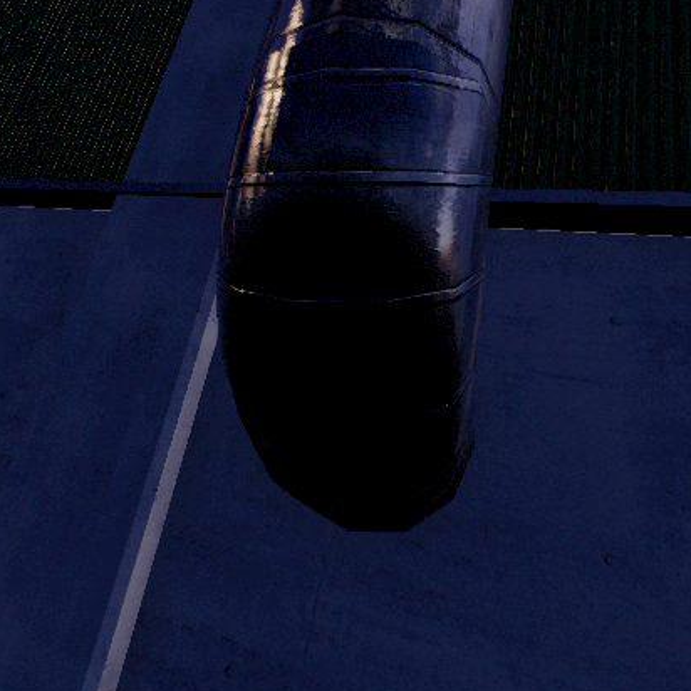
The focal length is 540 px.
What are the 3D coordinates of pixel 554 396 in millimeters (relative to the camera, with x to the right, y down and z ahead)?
(953, 216, 2664)

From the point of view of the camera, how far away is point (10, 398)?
3.39 metres

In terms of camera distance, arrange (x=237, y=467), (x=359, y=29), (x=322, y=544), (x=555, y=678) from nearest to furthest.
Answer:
(x=359, y=29), (x=555, y=678), (x=322, y=544), (x=237, y=467)

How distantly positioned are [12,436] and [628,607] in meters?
3.37

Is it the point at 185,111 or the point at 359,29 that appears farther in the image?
the point at 185,111

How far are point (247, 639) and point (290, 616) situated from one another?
0.24m

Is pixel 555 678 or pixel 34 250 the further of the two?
pixel 34 250

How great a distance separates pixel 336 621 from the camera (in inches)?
102

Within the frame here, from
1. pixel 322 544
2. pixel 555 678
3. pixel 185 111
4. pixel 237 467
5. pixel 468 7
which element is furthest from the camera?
pixel 185 111

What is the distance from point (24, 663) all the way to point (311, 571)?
1460mm

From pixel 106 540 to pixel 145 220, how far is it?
6.18 feet

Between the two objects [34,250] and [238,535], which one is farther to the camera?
[34,250]

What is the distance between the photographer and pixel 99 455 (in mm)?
2874

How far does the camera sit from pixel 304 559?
270 cm

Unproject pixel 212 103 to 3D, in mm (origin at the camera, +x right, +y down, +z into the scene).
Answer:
(-932, -1692, 3483)

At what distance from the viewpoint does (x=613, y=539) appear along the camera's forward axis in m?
2.46

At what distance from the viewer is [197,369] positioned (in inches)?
118

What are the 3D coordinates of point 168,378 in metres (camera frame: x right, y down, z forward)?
(-0.99, 0.17, 2.92)

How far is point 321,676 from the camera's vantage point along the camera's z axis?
2.55 m

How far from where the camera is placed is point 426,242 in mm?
1648

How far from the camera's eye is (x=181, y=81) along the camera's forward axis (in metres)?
3.62

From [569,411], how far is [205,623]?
78.6 inches

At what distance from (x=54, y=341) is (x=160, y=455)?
1.31 meters
